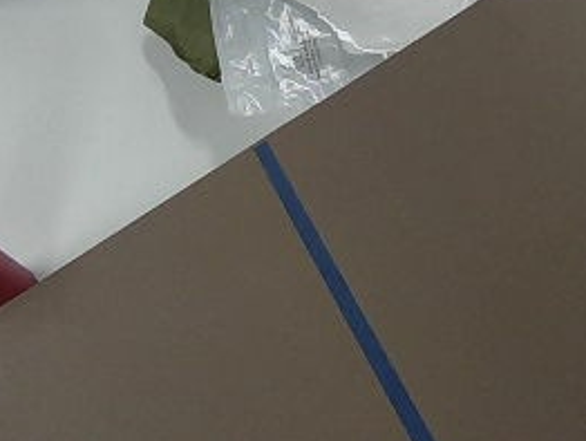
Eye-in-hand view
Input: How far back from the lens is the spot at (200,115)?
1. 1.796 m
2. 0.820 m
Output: 2
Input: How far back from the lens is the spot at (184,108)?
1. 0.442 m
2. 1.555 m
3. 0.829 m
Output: 3
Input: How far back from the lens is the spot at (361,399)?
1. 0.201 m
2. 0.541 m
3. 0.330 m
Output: 2
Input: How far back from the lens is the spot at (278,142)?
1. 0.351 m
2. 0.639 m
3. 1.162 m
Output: 2
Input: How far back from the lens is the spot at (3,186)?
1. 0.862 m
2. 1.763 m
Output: 1
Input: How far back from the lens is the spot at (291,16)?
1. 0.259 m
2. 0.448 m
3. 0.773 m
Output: 3
